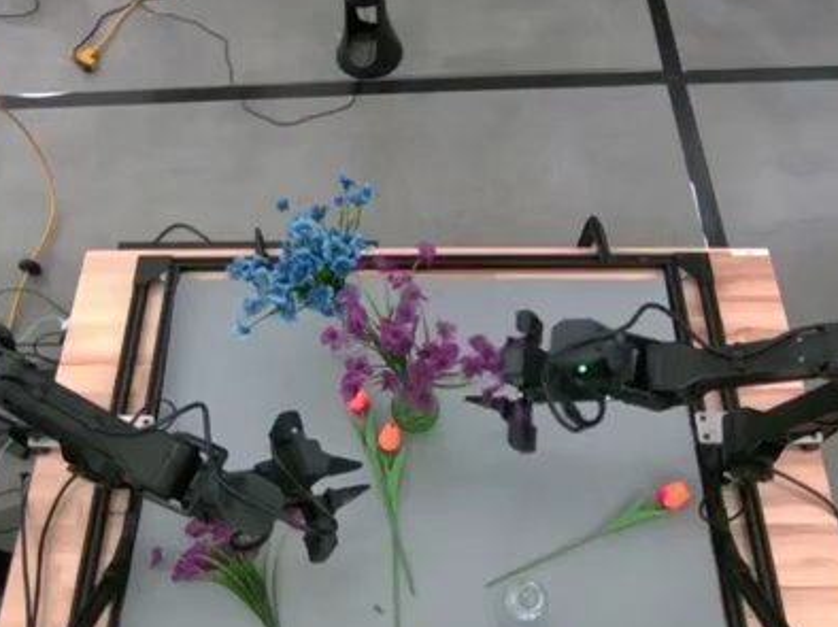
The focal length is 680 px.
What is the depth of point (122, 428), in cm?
71.3
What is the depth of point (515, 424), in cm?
84.0
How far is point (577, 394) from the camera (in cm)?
83.2
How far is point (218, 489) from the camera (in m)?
0.68
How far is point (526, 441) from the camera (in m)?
0.84
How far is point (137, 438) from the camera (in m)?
0.72
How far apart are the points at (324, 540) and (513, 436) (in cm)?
25.9
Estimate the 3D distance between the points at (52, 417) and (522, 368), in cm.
50.9
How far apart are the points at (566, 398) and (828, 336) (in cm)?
28.9
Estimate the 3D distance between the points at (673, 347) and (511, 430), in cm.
21.4
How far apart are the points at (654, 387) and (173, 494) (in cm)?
54.4
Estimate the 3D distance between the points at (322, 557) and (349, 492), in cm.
9.0
